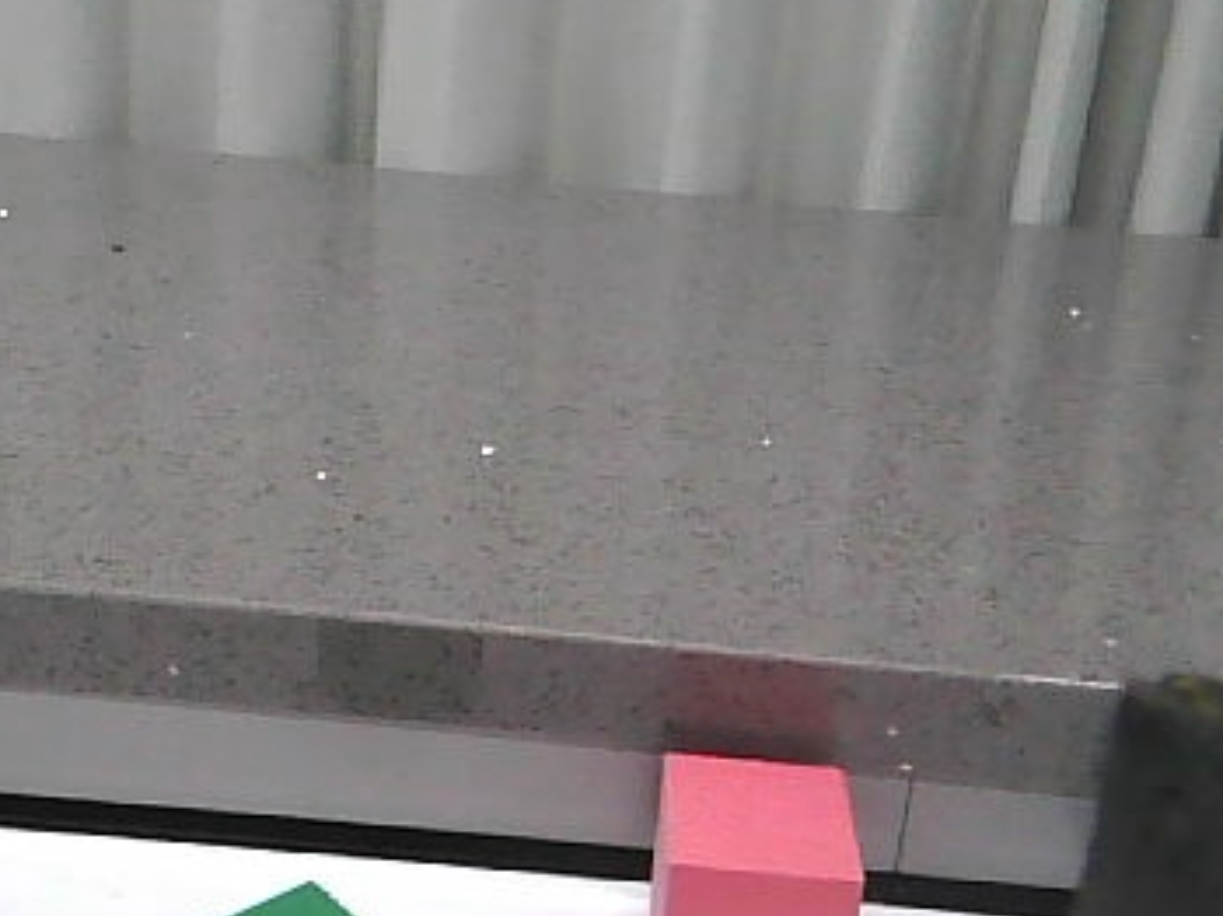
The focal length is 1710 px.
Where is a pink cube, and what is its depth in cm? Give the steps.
Position in the image: (753, 889)
Edge pixels: (655, 887), (857, 906)
Size in the image = √((857 - 655)² + (906 - 887)²) = 203 px
Physical size ≈ 6.1 cm
Distance from the camera = focal length × physical size / size in the image = 1710 × 6.1 / 203 = 51.4 cm
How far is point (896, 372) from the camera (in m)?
0.851
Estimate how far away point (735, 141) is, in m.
1.179
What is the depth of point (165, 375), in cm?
77.5
